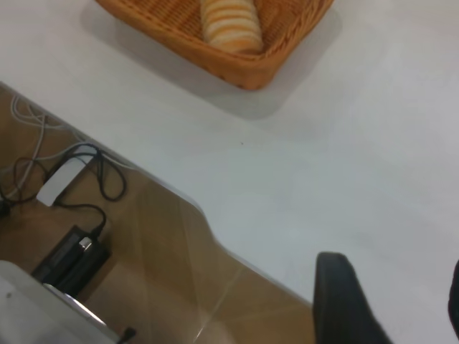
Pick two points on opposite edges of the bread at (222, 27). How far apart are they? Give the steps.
Actual size ≈ 6.6 cm
Edge pixels: (201, 27), (260, 27)
Size in the image = 260 - 201 = 59 px
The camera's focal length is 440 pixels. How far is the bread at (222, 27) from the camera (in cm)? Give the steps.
Depth = focal length * actual size / size in the image = 440 * 6.6 / 59 = 49.2 cm
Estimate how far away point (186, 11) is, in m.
0.55
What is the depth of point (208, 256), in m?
1.30
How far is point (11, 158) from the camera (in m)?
1.50
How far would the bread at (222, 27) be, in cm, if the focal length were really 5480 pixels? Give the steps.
Depth = focal length * actual size / size in the image = 5480 * 6.6 / 59 = 613.0 cm
